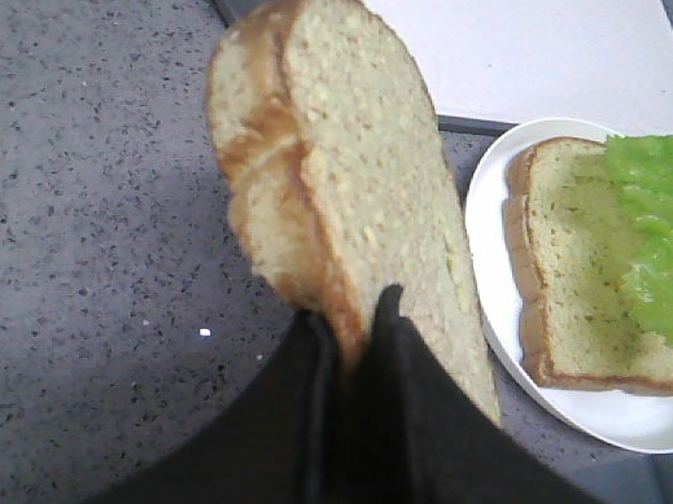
I'd like to know which is nearer the camera: the surface at [512, 114] or the surface at [131, 438].
A) the surface at [131, 438] B) the surface at [512, 114]
=> A
So how far away from us is the surface at [55, 191] in this picture?
A) 15.7 centimetres B) 43.3 centimetres C) 9.4 centimetres D) 26.1 centimetres
=> D
Is the surface at [38, 52] nearer the camera than the surface at [99, 477] is?
A) No B) Yes
=> A
Judging from the image, how far is the surface at [215, 366] from the surface at [38, 52]?
A) 15.7 centimetres B) 4.4 centimetres C) 8.3 centimetres
=> A
I need to know: is the surface at [215, 366] over 50 centimetres from the camera?
A) No B) Yes
=> A
How distant is the surface at [512, 114] from the surface at [131, 438]?
A) 17.7 centimetres B) 26.7 centimetres
=> B
Please tell me the depth of the surface at [154, 412] as seen from the camera.
A) 24.5 centimetres B) 12.6 centimetres
=> A
